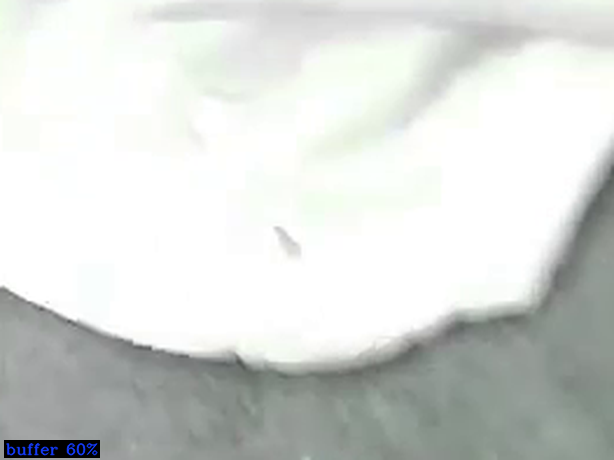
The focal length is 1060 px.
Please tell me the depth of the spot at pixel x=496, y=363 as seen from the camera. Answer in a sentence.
The spot at pixel x=496, y=363 is at a depth of 24.3 centimetres.

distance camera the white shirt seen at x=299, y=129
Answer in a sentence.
The camera is separated from the white shirt seen at x=299, y=129 by 26.0 centimetres.

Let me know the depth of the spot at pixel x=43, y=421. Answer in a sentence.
The camera's distance to the spot at pixel x=43, y=421 comes out to 25.2 centimetres.

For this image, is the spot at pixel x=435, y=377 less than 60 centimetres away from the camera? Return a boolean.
true

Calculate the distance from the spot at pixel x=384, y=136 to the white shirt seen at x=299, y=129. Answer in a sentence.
Between the spot at pixel x=384, y=136 and the white shirt seen at x=299, y=129, the distance is 2.0 centimetres.

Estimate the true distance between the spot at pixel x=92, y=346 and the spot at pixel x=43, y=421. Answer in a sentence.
Between the spot at pixel x=92, y=346 and the spot at pixel x=43, y=421, the distance is 2.1 centimetres.

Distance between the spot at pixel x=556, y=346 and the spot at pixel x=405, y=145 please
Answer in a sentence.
Taking depth into account, the spot at pixel x=556, y=346 and the spot at pixel x=405, y=145 are 6.0 centimetres apart.

